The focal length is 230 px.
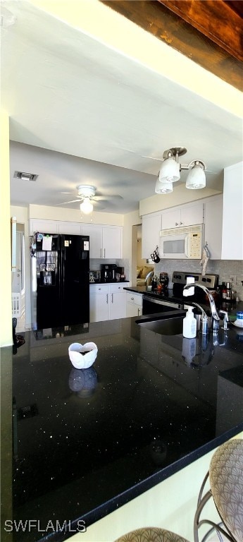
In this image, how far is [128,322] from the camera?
1722 millimetres

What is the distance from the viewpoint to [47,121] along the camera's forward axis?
3.73 feet

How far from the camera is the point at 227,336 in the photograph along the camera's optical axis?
144 centimetres

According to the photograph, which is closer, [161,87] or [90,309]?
[161,87]

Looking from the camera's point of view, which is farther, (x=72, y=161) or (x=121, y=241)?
(x=121, y=241)

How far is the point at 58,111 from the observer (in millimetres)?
1065

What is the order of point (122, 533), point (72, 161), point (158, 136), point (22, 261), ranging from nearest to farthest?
point (122, 533) < point (158, 136) < point (72, 161) < point (22, 261)

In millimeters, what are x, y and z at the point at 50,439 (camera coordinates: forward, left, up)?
(602, 186, -439)

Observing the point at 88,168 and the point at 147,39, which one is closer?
the point at 147,39

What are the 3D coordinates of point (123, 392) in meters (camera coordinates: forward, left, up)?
(0.82, -0.01, -0.43)

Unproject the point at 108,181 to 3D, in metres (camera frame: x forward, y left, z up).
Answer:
(2.66, 0.15, 1.04)

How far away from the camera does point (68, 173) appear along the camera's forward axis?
244 centimetres

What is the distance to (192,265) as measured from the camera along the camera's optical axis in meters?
3.20

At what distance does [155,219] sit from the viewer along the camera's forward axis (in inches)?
137

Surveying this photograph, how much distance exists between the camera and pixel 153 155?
1.51 metres

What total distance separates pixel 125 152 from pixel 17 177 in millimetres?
1692

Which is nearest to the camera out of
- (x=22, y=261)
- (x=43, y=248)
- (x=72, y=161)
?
(x=72, y=161)

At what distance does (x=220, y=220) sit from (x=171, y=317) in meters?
1.26

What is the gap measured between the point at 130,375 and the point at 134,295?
2.70 m

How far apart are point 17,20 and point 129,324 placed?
152 cm

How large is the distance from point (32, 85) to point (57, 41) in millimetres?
251

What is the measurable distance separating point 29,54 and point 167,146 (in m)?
0.86

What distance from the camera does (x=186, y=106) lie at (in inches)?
39.3
